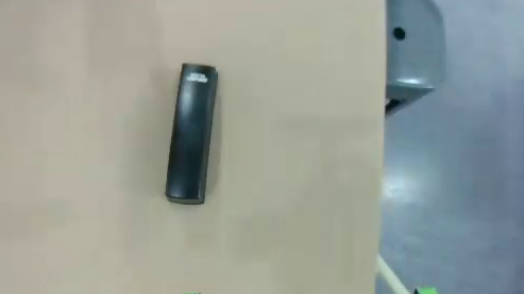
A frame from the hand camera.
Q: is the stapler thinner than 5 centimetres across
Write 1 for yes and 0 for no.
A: 1
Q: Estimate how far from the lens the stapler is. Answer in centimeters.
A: About 28.5 centimetres.
